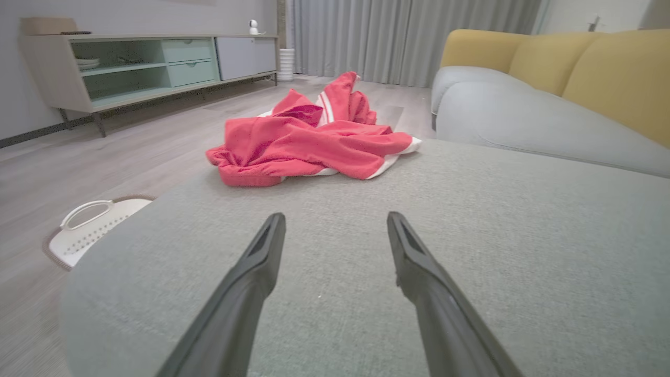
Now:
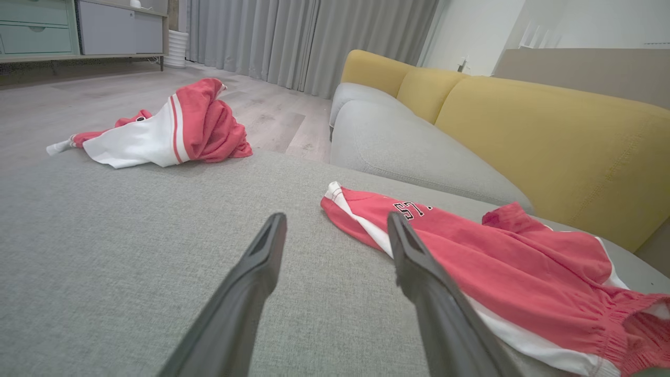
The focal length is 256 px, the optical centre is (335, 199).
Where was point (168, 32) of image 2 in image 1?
[279, 51]
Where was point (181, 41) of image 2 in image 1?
[289, 56]
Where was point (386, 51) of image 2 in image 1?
[491, 25]
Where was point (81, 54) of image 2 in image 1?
[220, 80]
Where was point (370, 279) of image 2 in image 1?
[517, 226]
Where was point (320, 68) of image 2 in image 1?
[416, 57]
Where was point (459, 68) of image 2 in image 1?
[591, 27]
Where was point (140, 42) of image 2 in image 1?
[259, 64]
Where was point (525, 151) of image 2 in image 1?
out of view
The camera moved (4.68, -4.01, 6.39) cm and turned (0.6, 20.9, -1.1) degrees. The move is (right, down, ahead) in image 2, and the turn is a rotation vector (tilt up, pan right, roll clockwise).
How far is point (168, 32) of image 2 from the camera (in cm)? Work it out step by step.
In image 1: (279, 51)
Lens distortion: small
With the camera's turn undone = (279, 51) rotated by (-0.6, -20.9, 1.1) degrees = (172, 28)
Parallax in x = 172 − 168 = 4 px, too small to triangulate
Estimated depth ≈ 239.3 cm
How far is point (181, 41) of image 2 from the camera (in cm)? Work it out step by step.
In image 1: (289, 56)
Lens distortion: small
With the camera's turn undone = (289, 56) rotated by (-0.6, -20.9, 1.1) degrees = (185, 37)
Parallax in x = 185 − 181 = 4 px, too small to triangulate
Estimated depth ≈ 265.7 cm
